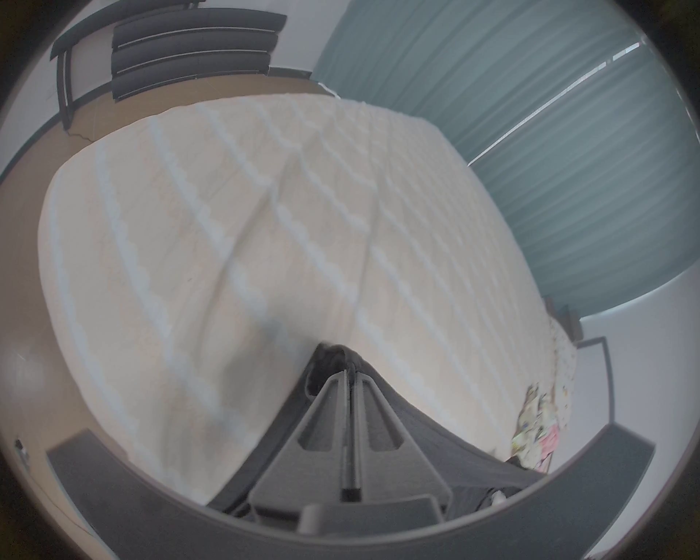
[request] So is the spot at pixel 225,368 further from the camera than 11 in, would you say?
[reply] no
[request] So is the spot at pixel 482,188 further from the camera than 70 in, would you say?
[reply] no
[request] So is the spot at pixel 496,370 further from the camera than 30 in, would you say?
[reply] no
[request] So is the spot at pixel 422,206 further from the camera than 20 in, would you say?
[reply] no
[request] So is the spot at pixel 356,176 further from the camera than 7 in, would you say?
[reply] yes
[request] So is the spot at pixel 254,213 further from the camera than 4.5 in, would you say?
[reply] yes
